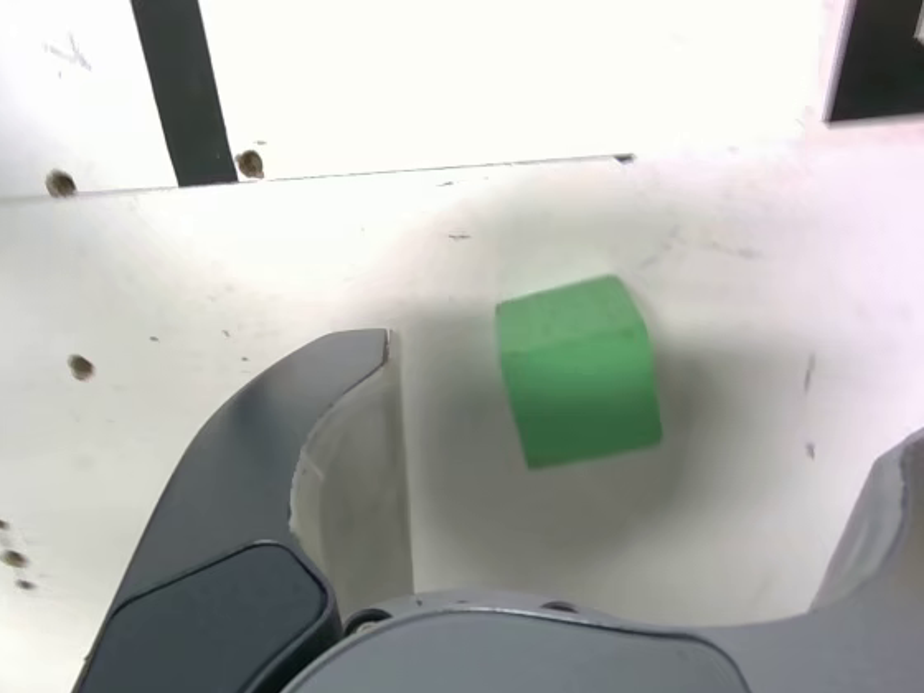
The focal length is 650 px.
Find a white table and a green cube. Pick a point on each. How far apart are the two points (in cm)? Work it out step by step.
White table: at (18, 429), depth ≈ 26.0 cm
Green cube: at (578, 372), depth ≈ 17.9 cm
Gap in the image plane ≈ 20.4 cm
Depth gap = 26.0 - 17.9 = 8.1 cm
Total distance = √(gap in the image plane² + depth gap²) = √(20.4² + 8.1²) = 21.9 cm
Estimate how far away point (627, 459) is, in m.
0.234
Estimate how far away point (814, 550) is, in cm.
24.4
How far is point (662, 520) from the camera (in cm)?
24.5
